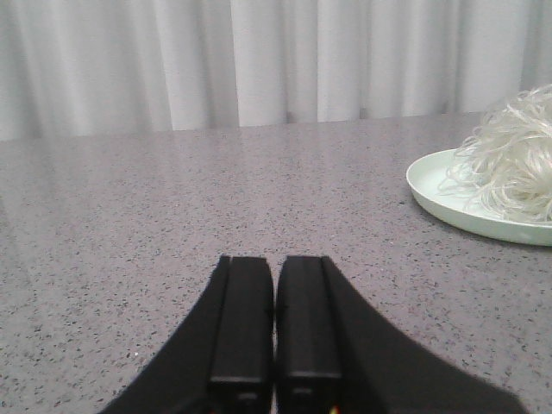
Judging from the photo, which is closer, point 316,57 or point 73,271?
point 73,271

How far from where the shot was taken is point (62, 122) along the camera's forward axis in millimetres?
732

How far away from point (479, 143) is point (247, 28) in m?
0.422

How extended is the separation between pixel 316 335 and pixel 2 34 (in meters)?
0.768

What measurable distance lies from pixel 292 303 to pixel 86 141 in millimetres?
671

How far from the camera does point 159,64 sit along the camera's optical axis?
2.310 feet

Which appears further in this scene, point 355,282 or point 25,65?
point 25,65

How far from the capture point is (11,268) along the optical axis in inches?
12.68

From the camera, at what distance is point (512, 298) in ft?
0.808

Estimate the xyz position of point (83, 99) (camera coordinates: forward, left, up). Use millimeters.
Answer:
(709, 322, 147)

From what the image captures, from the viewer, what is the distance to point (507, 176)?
324mm

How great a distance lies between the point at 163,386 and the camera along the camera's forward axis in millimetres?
66

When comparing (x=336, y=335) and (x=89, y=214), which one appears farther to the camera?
(x=89, y=214)

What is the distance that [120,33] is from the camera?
27.11 inches

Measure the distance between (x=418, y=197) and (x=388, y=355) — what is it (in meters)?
0.298

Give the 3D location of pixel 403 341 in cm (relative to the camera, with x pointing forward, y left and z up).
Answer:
(7.6, -2.3, -2.7)

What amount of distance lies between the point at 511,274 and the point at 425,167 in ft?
0.535

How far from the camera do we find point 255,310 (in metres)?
0.090

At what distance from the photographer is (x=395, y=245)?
0.312 meters

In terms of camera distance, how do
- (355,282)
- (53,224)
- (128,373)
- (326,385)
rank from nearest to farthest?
(326,385), (128,373), (355,282), (53,224)

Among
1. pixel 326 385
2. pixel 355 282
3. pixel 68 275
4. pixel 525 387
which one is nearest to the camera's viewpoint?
pixel 326 385

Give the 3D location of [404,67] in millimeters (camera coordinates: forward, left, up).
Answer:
(674, -203, 190)

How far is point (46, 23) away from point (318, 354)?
0.746 metres
